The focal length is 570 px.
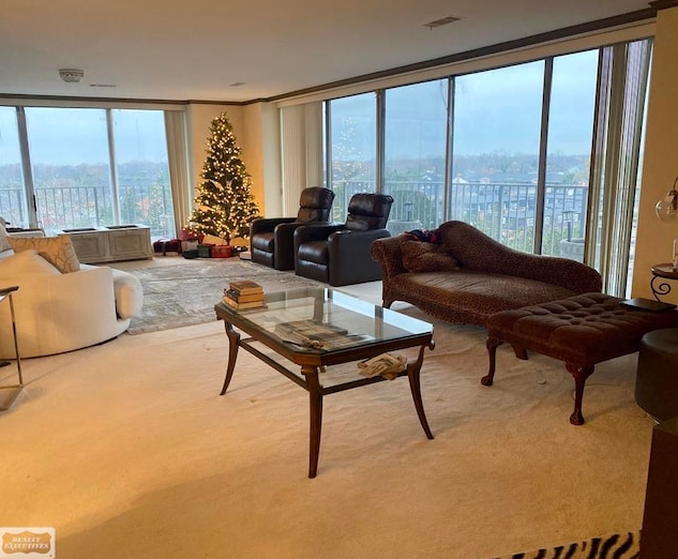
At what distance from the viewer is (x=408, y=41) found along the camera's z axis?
15.9ft

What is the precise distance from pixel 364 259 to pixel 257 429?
3555 millimetres

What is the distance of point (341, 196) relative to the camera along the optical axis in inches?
315

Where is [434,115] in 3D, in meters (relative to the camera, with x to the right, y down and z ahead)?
(1.04, -1.79, 6.19)

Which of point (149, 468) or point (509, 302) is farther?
point (509, 302)

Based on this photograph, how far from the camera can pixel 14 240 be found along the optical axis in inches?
160

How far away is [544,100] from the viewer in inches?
198

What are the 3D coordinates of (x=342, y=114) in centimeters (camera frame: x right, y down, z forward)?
(4, -224, 770)

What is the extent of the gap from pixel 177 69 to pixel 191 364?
11.9 ft

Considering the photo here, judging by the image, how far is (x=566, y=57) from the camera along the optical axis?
15.8 ft

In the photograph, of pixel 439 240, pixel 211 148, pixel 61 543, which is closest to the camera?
pixel 61 543

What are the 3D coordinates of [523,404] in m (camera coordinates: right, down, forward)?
(1.01, 0.69, 3.13)

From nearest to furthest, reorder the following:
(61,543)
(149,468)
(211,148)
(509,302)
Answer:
(61,543) → (149,468) → (509,302) → (211,148)

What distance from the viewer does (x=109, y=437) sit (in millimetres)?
2816

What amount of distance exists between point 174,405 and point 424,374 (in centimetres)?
152

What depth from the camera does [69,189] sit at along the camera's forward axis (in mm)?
8418

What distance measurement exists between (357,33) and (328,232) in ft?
8.92

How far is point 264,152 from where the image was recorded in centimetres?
877

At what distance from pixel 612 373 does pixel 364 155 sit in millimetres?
4632

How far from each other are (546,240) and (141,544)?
4.32 m

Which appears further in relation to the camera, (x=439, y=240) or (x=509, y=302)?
(x=439, y=240)

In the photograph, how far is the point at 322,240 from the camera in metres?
6.78

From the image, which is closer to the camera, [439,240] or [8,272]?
[8,272]
